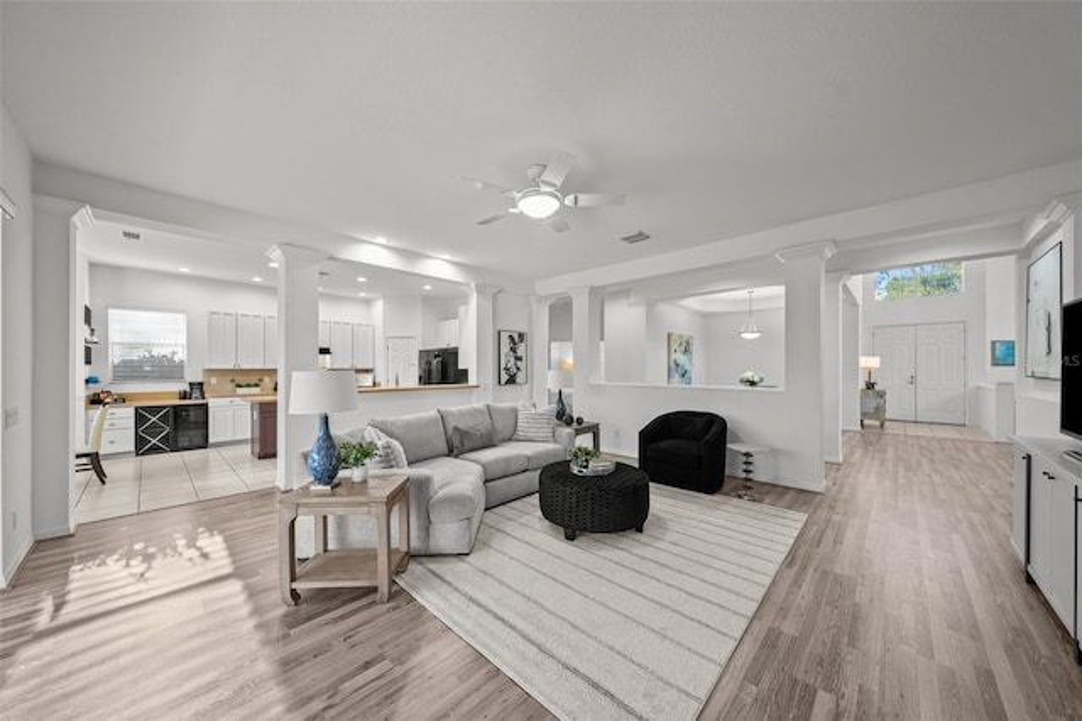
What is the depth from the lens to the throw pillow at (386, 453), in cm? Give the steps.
Opposite edges: (370, 463), (407, 463)
Actual size across the line of sight: about 26.6 cm
Size in the image = 407 - 370 = 37 px
Focal length: about 430 px
Distance = focal length * actual size / size in the image = 430 * 26.6 / 37 = 309.1 cm
